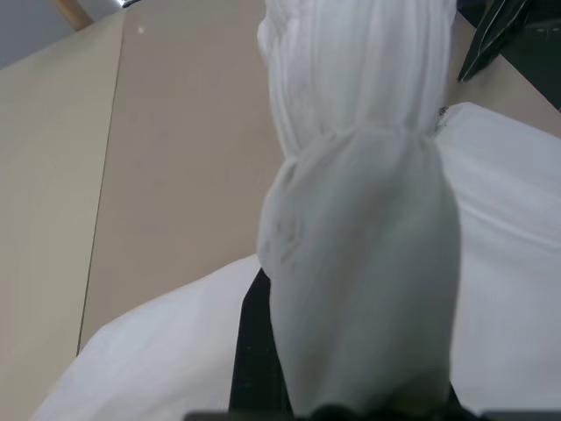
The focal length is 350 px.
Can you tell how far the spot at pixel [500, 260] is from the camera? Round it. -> 18 cm.
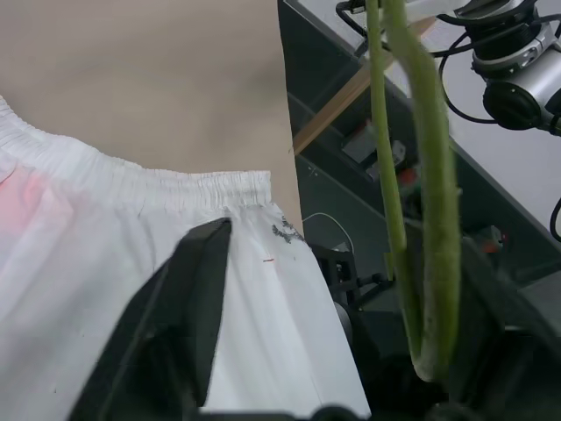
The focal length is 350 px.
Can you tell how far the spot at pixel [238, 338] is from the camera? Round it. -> 21 cm.
